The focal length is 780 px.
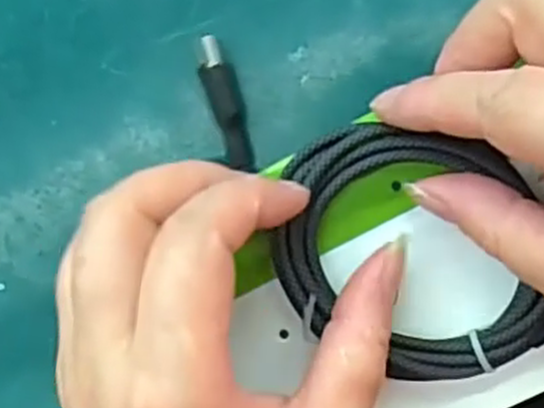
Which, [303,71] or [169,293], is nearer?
[169,293]

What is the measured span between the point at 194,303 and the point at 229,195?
3.1 cm

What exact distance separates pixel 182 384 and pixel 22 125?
0.116 metres

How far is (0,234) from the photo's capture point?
10.38 inches

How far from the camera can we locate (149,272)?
7.67 inches

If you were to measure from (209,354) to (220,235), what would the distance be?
0.096 ft

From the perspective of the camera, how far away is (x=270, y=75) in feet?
0.815

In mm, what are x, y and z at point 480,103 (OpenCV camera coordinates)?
(52, -25, 194)

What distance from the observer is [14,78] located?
0.254 meters

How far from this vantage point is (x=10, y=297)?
26.6 centimetres

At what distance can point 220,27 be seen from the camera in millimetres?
246

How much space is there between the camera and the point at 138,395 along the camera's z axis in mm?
187

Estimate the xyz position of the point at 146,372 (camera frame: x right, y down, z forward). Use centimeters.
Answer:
(-3.0, 4.0, 18.8)

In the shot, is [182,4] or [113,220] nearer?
[113,220]

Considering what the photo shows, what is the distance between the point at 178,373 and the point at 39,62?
121 mm

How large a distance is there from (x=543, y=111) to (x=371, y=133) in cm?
5.8

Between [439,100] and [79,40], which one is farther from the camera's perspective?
[79,40]

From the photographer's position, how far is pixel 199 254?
0.631ft

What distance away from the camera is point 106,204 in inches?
8.16

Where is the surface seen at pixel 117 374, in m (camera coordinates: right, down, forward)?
(-0.038, 0.042, 0.194)

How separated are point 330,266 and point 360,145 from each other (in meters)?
0.039
